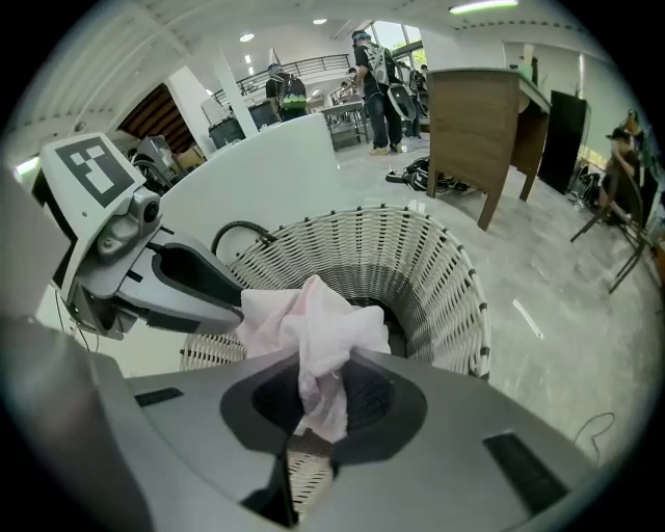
Give me the range from the camera to the surface at (276, 154). (Unit: cm) Leave out the unit. Answer: 19
What's the depth of the surface at (217, 176) in this frame (cm)? Leave out the unit. Answer: 17
So is the surface at (267, 169) further from the camera than 46 centimetres, would you say? Answer: No.
What's the camera's distance to the surface at (437, 161) (cm)? Leave out the unit. Answer: 67
Less than 48 centimetres between the lens and the surface at (231, 195)? Answer: Yes.
distance camera the surface at (394, 204)
(Unit: cm) Leave out the unit. Answer: 90
the surface at (417, 221) further than 10 centimetres from cam Answer: Yes.
